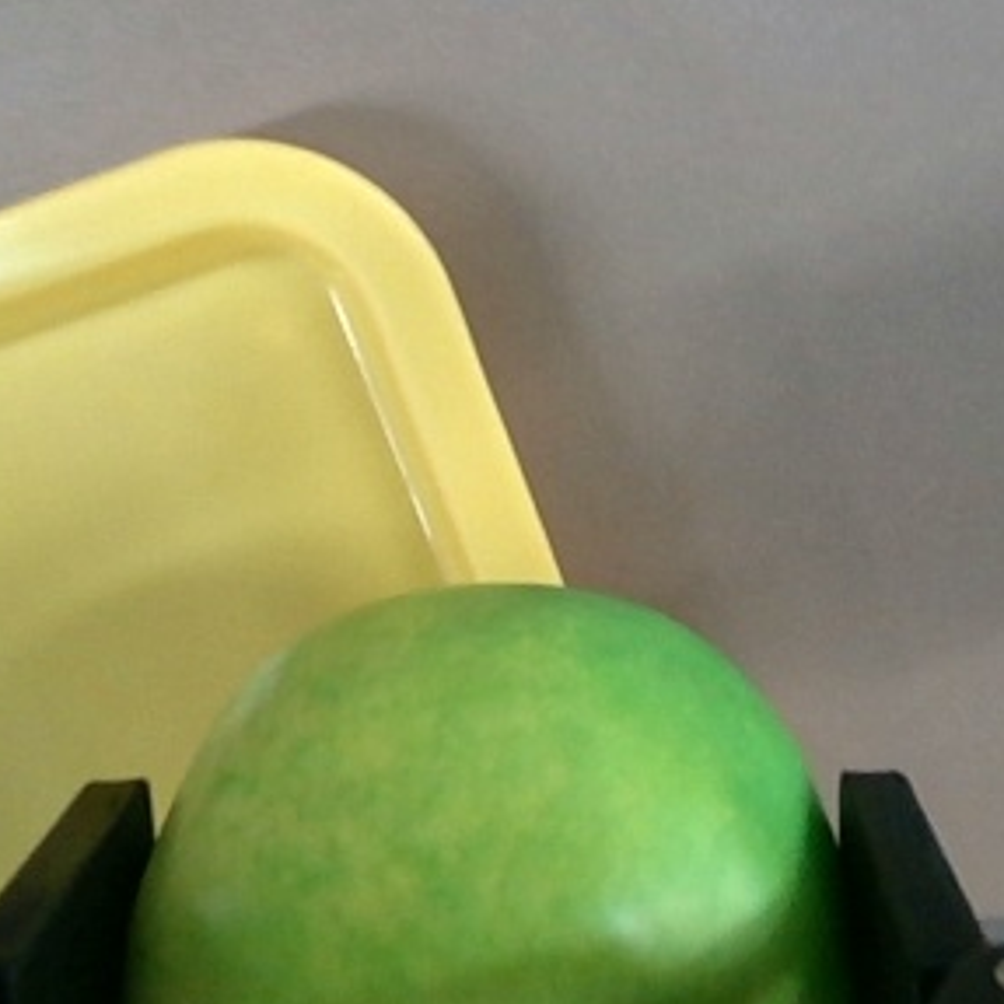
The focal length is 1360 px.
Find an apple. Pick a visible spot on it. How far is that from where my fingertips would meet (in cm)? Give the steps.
Where the fingertips would meet: pixel (496, 816), depth ~ 16.4 cm
Apple: pixel (488, 886), depth ~ 12.8 cm
Ahead = object depth - fingertip depth = 12.8 - 16.4 = -3.6 cm
Right of the fingertips ~ 0.1 cm
Down from the fingertips ~ -0.6 cm
Distance = sqrt(ahead**2 + right**2 + down**2) = sqrt((-3.6)**2 + 0.1**2 + (-0.6)**2) = 3.7 cm
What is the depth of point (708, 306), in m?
0.258
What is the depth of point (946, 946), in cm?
11.6
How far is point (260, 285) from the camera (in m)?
0.241
